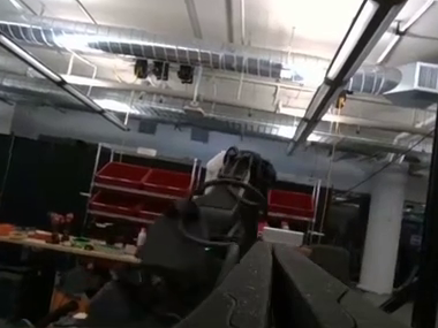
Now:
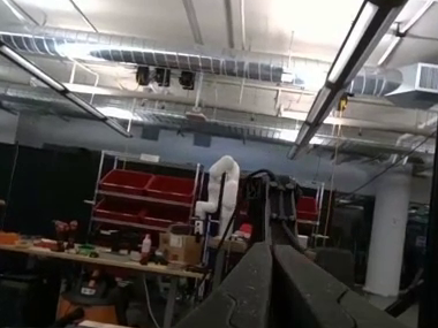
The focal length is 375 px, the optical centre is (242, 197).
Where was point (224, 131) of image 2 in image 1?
[222, 126]
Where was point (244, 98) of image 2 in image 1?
[243, 93]
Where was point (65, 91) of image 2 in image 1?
[62, 82]
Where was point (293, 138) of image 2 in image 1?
[291, 135]
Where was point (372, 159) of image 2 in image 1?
[369, 157]
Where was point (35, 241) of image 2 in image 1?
[29, 232]
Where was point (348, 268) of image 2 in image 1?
[343, 266]
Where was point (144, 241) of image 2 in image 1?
[140, 234]
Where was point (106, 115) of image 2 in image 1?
[103, 108]
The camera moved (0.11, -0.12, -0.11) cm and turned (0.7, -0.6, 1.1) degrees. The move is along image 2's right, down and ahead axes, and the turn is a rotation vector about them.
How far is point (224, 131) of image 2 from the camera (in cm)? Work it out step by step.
Same point in image 1: (222, 126)
Lens distortion: small
Without the rotation = (222, 126) rotated by (-0.7, 0.6, -1.1) degrees = (225, 131)
Parallax in x = 225 - 224 = 1 px, too small to triangulate
Depth ≈ 505.2 cm
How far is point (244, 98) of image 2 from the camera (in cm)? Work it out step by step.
Same point in image 1: (243, 93)
Lens distortion: small
Without the rotation = (243, 93) rotated by (-0.7, 0.6, -1.1) degrees = (245, 98)
Parallax in x = 245 - 244 = 1 px, too small to triangulate
Depth ≈ 464.4 cm
